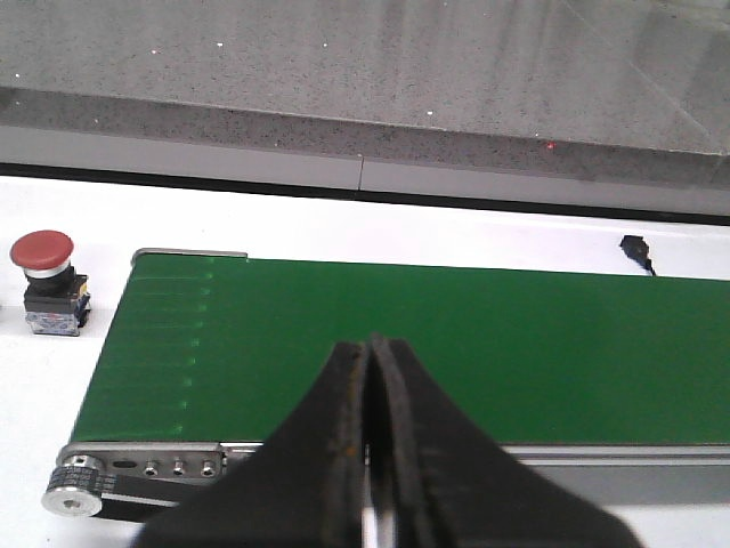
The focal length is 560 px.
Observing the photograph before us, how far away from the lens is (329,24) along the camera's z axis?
0.759 meters

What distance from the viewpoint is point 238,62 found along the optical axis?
622 millimetres

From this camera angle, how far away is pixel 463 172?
606 millimetres

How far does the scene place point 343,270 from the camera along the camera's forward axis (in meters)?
0.421

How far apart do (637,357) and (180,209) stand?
1.398 ft

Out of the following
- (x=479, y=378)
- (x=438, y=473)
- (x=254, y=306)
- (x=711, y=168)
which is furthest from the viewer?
(x=711, y=168)

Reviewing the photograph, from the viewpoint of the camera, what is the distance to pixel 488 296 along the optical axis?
0.418 m

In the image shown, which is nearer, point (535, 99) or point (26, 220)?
point (26, 220)

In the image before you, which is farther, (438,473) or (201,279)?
(201,279)

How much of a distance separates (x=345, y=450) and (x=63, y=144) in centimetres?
58.8

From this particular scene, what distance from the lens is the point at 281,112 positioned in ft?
1.790

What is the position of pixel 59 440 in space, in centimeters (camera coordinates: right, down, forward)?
(-19.7, 12.2, 36.5)

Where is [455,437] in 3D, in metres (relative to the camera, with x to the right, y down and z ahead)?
(0.012, 0.025, 0.074)

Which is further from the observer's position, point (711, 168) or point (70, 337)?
point (711, 168)

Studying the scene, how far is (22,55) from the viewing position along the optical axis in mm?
564

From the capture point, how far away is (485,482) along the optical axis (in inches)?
2.48

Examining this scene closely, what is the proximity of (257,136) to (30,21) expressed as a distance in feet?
1.018

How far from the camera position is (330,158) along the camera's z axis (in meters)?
0.588

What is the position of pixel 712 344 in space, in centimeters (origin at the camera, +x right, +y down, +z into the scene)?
(25.0, 6.7, 41.0)

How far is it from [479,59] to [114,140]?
453 mm

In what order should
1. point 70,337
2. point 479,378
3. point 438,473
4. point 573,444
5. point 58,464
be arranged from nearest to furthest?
1. point 438,473
2. point 58,464
3. point 573,444
4. point 479,378
5. point 70,337

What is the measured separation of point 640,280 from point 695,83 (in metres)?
0.459

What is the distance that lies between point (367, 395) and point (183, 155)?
1.732ft
